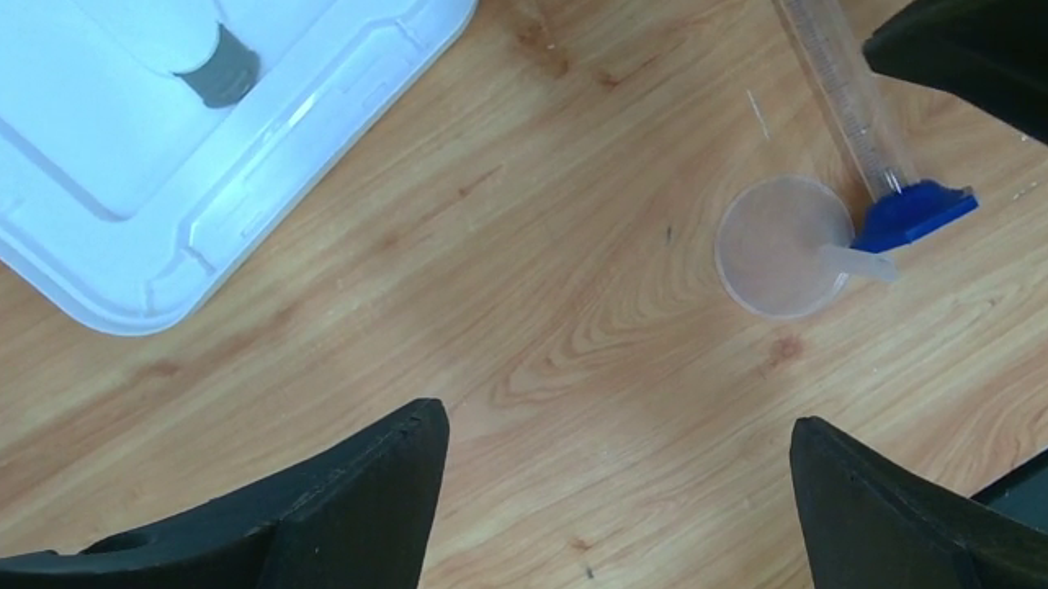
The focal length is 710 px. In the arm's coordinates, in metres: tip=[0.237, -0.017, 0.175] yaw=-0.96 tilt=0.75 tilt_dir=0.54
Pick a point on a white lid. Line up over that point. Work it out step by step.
White lid: at (123, 187)
Where the gripper would land: (595, 327)
Offset right in the image ≈ -0.192 m
Offset up in the image ≈ 0.057 m
Image right, in the arm's axes = (cos(yaw), sin(yaw)) = (cos(-0.96), sin(-0.96)) = (0.574, -0.819)
Image up, in the arm's axes = (-sin(yaw), cos(yaw)) = (0.819, 0.574)
Move = offset right · image right + offset up · image up = -0.192 · (0.574, -0.819) + 0.057 · (0.819, 0.574) = (-0.064, 0.190) m
Target = tip + move = (0.237, -0.017) + (-0.064, 0.190) = (0.173, 0.173) m
Length of the move = √((-0.064)² + 0.190²) = 0.200 m
Lined up already (within 0.02 m)? 0.200 ≥ 0.02, so no
